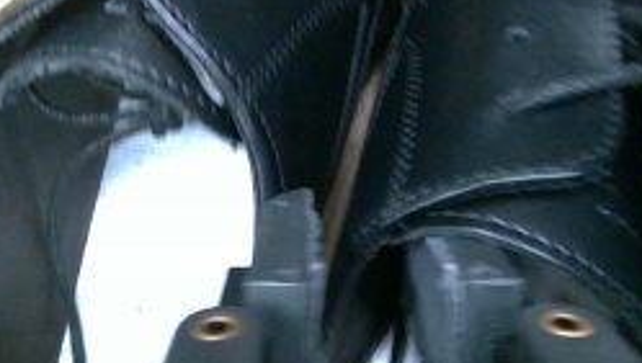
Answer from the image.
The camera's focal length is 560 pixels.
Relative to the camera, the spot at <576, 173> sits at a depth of 3 inches.
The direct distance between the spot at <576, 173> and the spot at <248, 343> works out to 2 inches.
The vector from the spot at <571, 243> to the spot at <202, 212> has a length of 5 inches.
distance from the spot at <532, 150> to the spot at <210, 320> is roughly 2 inches
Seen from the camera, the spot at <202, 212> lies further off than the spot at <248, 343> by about 5 inches.
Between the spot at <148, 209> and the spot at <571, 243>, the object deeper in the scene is the spot at <148, 209>.
